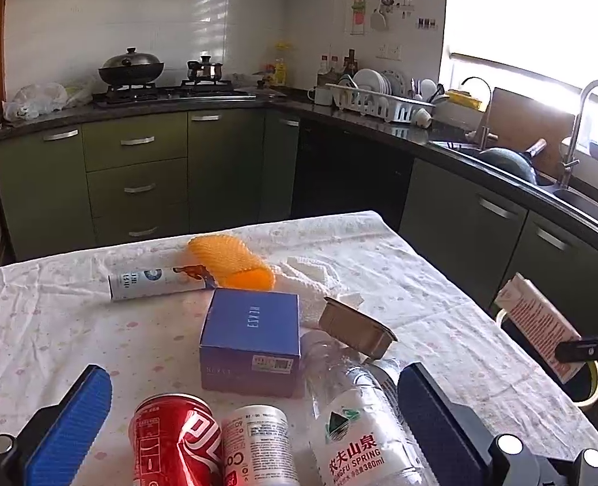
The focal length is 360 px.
Prompt: How far is the spot at pixel column 11, row 326 from where the picture was taken? Roughly is fine.
Response: Roughly 11 inches.

Prompt: camera to the spot at pixel column 156, row 10 distance pls
Roughly is fine.
Response: Roughly 60 inches.

Prompt: What's the camera's distance to the spot at pixel column 65, row 214? Roughly is fine.
Response: Roughly 50 inches.

Prompt: depth from camera for the spot at pixel column 400, row 203
Roughly is fine.
Response: Roughly 45 inches.

